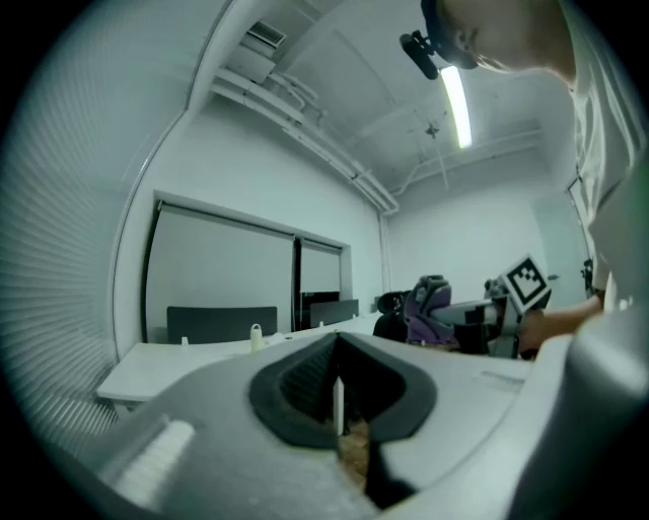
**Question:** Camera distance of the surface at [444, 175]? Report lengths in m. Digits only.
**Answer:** 2.11

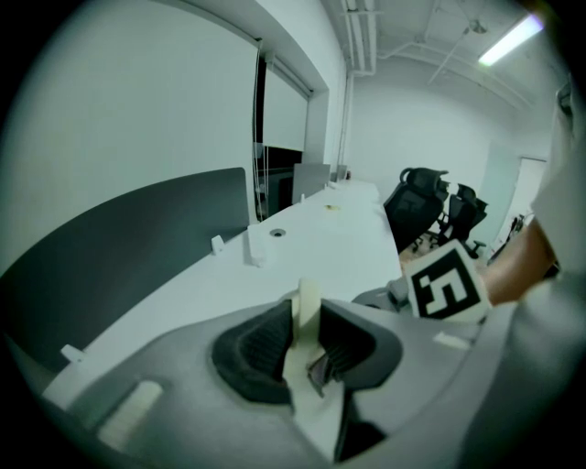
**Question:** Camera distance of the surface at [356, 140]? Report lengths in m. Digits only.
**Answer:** 2.15

